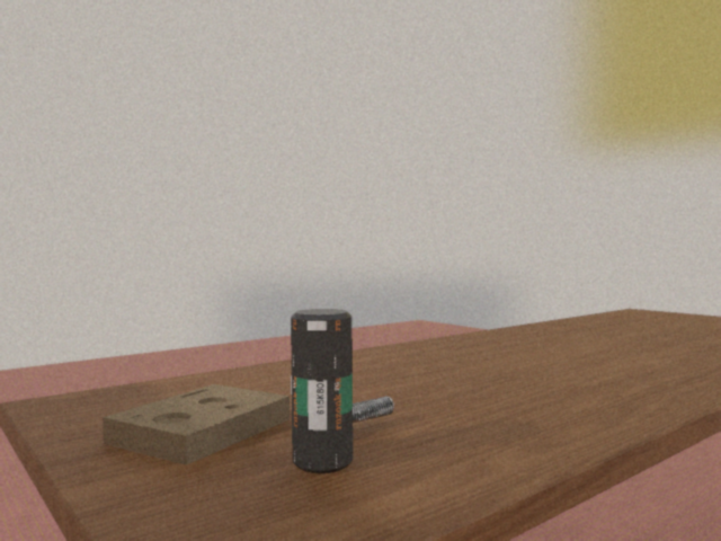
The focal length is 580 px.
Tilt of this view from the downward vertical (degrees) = 87 degrees
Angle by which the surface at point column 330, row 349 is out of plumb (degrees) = 0 degrees
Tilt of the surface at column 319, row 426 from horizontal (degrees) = 90 degrees
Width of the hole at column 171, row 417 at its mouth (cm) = 4 centimetres
